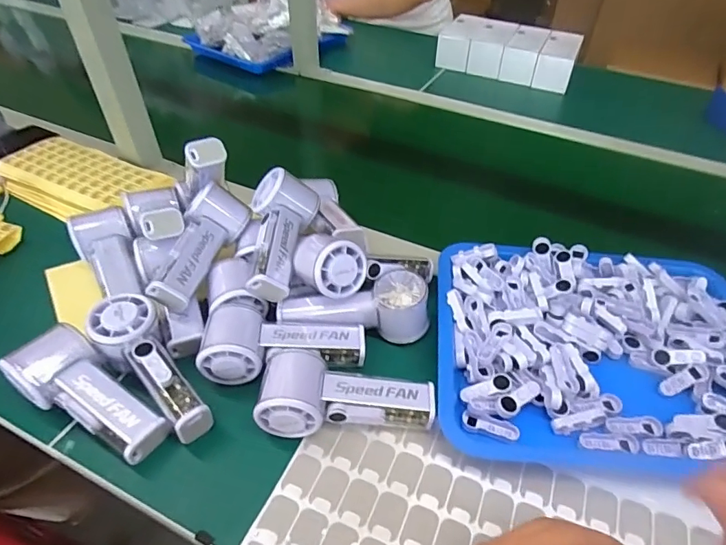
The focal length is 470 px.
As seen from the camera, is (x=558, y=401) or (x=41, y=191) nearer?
(x=558, y=401)

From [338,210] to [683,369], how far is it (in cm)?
40.1

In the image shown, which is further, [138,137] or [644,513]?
[138,137]

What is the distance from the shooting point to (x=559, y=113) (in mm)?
976

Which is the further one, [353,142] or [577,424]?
[353,142]

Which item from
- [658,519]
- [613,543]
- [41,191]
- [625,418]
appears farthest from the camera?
[41,191]

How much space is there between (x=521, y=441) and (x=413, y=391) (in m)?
0.105

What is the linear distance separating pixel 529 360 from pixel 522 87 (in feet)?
2.457

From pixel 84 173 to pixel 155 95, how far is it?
0.836 m

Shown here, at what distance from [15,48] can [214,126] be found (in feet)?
3.071

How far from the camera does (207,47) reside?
1058mm

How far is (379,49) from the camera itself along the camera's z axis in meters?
1.166

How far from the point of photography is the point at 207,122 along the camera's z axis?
54.34 inches

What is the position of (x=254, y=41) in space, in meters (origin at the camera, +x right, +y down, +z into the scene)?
(-0.230, -0.495, 1.019)

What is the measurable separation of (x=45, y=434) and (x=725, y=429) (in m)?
0.602

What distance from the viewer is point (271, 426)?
1.324ft

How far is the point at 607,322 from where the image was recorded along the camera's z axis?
0.472 meters

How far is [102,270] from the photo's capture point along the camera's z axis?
0.533 metres

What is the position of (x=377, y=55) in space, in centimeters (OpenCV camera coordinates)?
(3.9, -53.7, 115.7)

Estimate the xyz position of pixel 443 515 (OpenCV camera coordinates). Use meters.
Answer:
(0.065, 0.195, 0.372)

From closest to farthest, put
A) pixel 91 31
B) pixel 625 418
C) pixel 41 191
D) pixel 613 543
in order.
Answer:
pixel 613 543, pixel 625 418, pixel 91 31, pixel 41 191

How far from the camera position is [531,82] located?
96.8 cm

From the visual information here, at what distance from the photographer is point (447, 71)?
1.041 metres
